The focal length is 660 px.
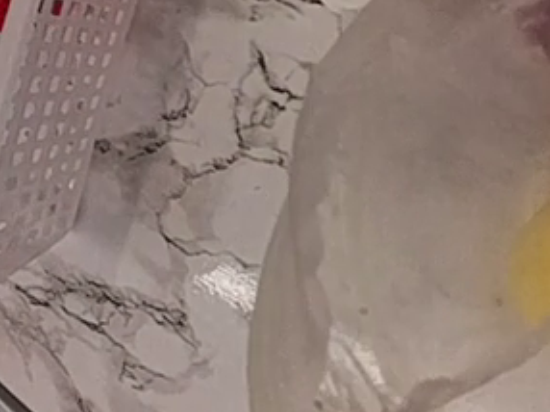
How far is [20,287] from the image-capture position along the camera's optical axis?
373 millimetres

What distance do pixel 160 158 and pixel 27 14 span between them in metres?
0.12

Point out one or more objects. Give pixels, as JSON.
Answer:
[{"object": "zip-top bag", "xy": [397, 297]}]

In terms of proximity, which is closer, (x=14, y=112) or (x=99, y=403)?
(x=14, y=112)

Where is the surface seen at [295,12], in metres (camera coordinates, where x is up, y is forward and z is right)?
(0.083, 0.277, 0.008)

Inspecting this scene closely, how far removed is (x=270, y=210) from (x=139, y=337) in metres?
0.10

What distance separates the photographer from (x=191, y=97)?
0.30 meters

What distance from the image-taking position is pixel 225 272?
0.30 meters

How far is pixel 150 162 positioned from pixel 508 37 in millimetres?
176

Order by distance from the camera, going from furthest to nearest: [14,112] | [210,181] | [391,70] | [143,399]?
[143,399] → [210,181] → [391,70] → [14,112]

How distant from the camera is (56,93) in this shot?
0.869 ft

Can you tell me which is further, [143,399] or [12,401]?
[12,401]

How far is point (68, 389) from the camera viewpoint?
1.190 feet

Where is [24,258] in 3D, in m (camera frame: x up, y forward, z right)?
(-0.025, 0.299, -0.119)

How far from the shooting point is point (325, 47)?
0.892 feet

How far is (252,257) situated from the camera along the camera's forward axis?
0.30 meters

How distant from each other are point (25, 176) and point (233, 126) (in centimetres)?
9.4

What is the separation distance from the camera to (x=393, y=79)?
0.26 meters
